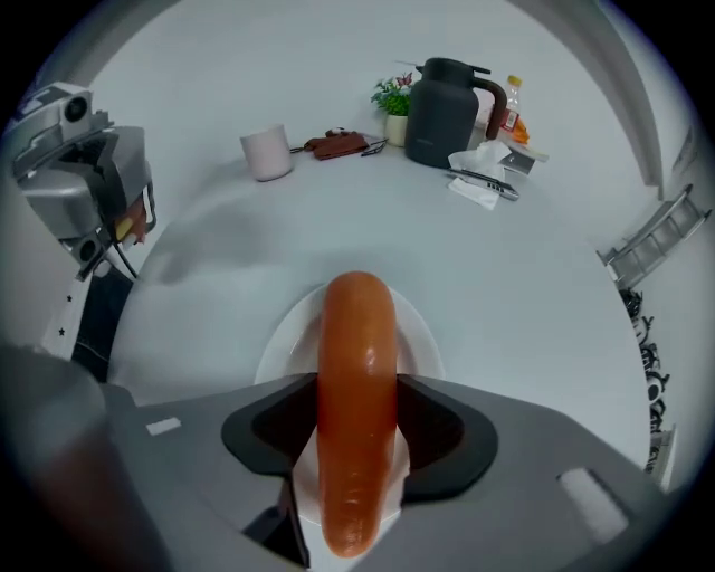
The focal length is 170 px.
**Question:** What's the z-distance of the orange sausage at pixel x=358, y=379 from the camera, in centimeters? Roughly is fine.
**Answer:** Looks like 9 centimeters.

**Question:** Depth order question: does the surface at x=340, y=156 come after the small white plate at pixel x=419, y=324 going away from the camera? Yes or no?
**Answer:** yes

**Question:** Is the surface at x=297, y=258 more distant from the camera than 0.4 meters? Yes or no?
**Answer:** no

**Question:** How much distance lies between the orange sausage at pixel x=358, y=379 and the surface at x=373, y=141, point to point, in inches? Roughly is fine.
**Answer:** roughly 20 inches

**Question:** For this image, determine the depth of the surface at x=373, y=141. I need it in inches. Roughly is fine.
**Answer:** The camera is 14 inches from the surface at x=373, y=141.

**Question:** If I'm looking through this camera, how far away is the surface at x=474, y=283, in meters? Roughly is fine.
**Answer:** 0.15 meters, roughly.

